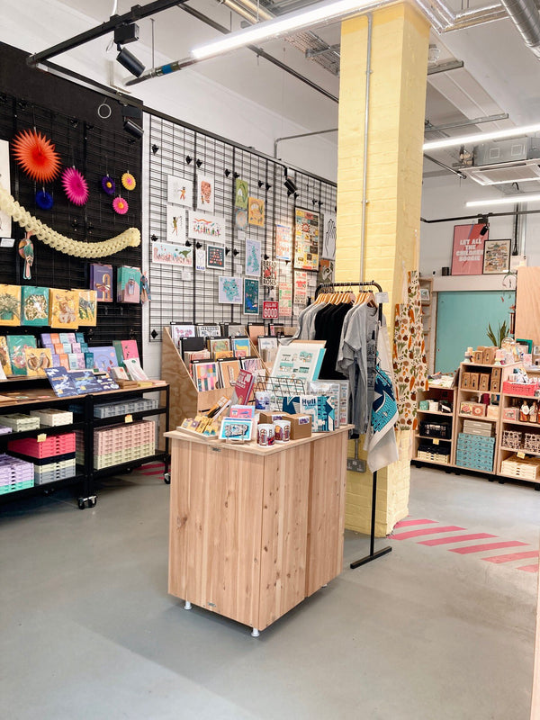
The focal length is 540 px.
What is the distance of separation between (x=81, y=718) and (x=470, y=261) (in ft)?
36.2

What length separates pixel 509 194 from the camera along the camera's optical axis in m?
10.8

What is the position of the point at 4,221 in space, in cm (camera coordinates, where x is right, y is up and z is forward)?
(-225, 117, 463)

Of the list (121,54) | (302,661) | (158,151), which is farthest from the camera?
(158,151)

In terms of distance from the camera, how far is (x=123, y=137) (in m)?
5.72

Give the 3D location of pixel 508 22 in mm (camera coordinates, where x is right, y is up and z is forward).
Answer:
(2444, 3447, 5566)

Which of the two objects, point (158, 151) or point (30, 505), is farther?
point (158, 151)

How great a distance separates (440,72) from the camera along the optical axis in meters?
5.62

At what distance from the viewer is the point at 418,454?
6.48 meters

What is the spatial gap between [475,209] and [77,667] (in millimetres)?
11206

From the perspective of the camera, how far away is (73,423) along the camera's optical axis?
460cm

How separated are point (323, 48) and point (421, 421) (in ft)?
13.9

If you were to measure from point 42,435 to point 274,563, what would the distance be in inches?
96.1

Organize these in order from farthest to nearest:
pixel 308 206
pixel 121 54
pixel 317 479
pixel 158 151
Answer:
1. pixel 308 206
2. pixel 158 151
3. pixel 121 54
4. pixel 317 479

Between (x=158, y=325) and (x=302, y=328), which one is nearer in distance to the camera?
(x=302, y=328)

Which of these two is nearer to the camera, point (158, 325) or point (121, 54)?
point (121, 54)

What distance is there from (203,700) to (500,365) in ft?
15.9

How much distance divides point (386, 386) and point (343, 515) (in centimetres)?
95

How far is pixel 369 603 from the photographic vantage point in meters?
3.26

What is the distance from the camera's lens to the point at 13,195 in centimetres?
475

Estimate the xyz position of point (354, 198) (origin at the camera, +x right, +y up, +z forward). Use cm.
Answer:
(69, 133, 447)

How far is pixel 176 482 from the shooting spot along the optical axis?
10.1 ft

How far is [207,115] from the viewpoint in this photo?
268 inches
